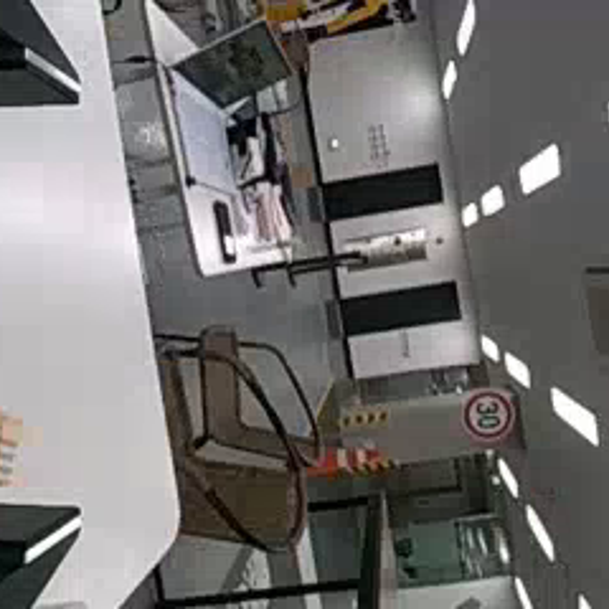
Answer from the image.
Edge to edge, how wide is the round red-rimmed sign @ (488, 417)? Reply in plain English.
It measures about 0.44 m.
